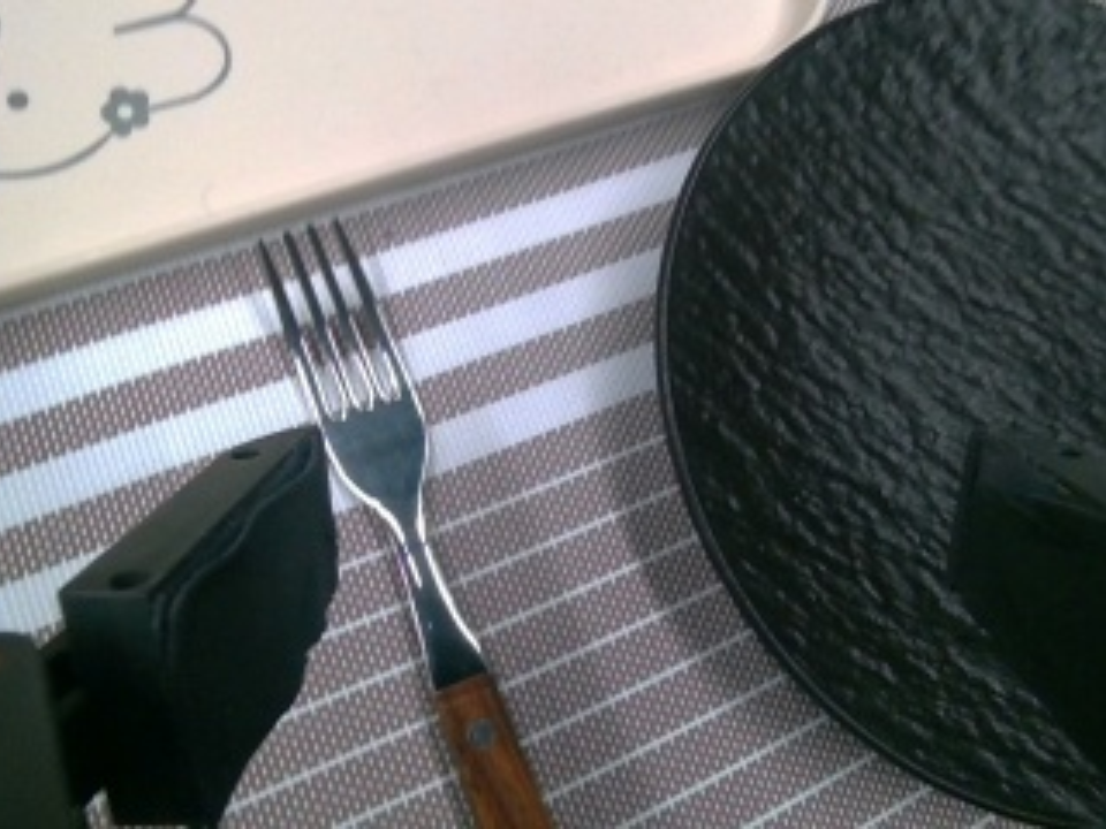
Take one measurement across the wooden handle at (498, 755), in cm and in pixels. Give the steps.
Physical size ~ 1.4 cm
Endpoints: (460, 771), (521, 747)
Size in the image = sqrt((521 - 460)**2 + (771 - 747)**2) = 66 px
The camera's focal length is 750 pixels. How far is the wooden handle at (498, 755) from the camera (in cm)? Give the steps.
Depth = focal length * physical size / size in the image = 750 * 1.4 / 66 = 15.9 cm
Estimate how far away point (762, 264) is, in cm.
18.0
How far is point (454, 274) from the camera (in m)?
0.18
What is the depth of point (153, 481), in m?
0.16
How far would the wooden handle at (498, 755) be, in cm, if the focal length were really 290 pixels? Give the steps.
Depth = focal length * physical size / size in the image = 290 * 1.4 / 66 = 6.2 cm
